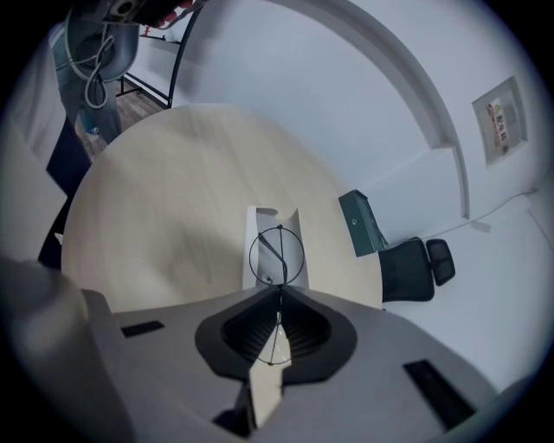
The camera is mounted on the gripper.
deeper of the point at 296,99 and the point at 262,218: point at 296,99
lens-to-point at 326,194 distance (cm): 46.8
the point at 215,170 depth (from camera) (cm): 23.7
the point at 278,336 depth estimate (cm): 18.2
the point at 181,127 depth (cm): 22.2
